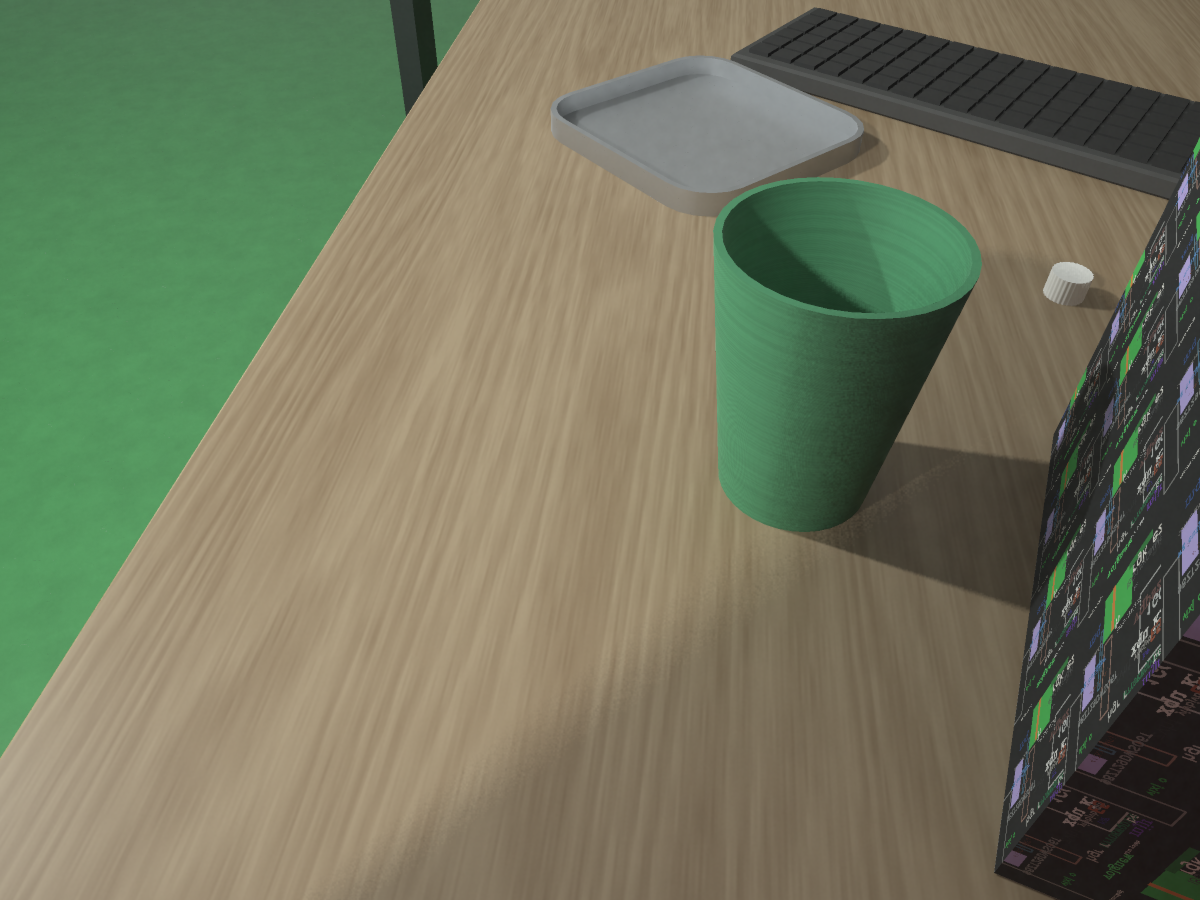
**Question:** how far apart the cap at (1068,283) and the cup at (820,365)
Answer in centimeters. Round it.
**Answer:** Around 25 centimeters, point to point.

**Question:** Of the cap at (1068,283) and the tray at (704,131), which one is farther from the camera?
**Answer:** The tray.

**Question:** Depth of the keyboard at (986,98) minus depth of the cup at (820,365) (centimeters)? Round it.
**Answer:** The keyboard at (986,98) sits 33 centimeters further back.

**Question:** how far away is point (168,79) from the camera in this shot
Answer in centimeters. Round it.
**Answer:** Point (168,79) sits about 254 centimeters away.

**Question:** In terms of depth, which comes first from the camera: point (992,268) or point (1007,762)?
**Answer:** Point (1007,762), by the look of it.

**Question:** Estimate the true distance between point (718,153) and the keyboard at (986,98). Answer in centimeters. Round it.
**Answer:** They're about 19 centimeters apart.

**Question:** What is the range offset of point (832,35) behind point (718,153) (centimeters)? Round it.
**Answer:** Point (832,35) is farther by 12 centimeters.

